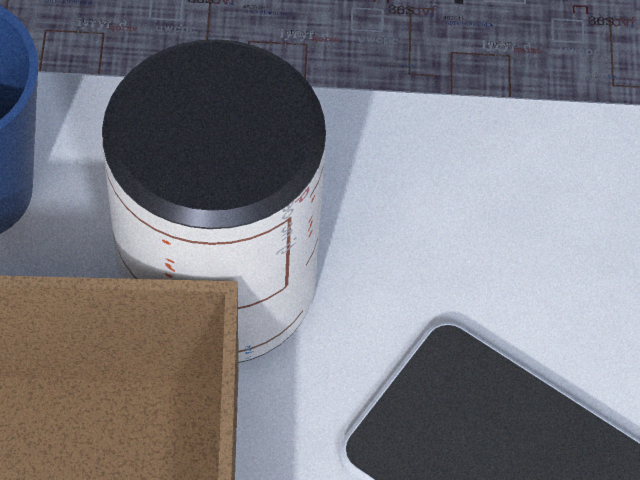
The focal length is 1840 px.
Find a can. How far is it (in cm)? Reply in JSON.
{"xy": [220, 179], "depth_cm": 59.4}
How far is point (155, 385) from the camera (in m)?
0.675
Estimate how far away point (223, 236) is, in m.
0.595
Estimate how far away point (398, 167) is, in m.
0.729
